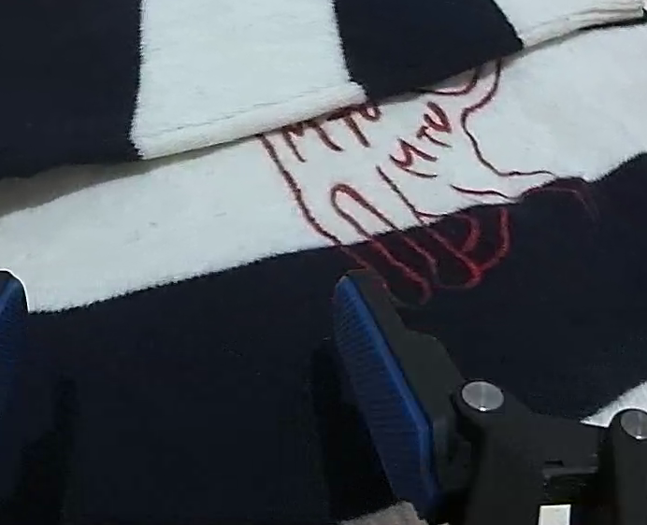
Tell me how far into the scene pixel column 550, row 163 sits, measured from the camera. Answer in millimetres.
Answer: 253
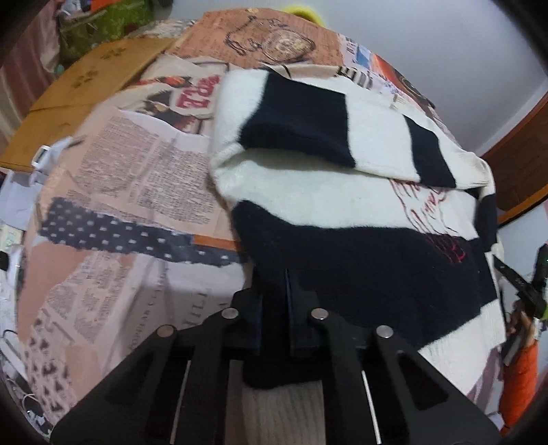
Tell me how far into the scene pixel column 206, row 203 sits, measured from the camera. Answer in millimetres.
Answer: 155
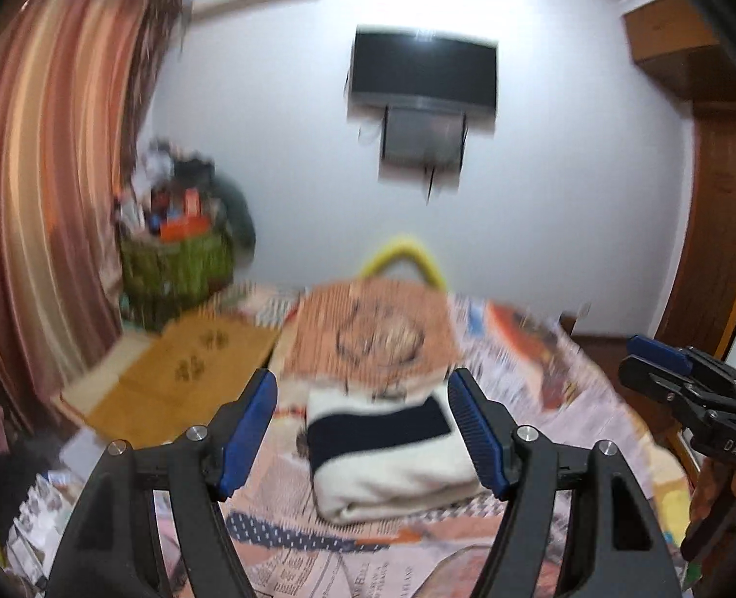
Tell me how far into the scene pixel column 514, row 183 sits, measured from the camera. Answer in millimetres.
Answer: 1391
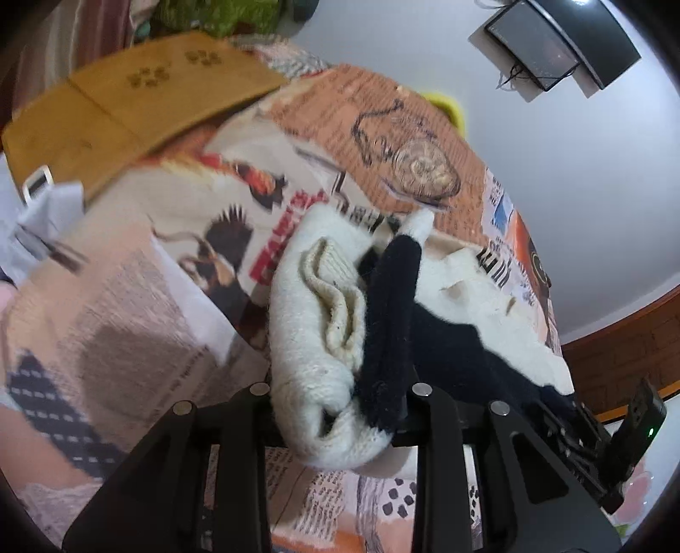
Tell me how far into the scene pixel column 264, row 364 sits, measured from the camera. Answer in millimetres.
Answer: 147
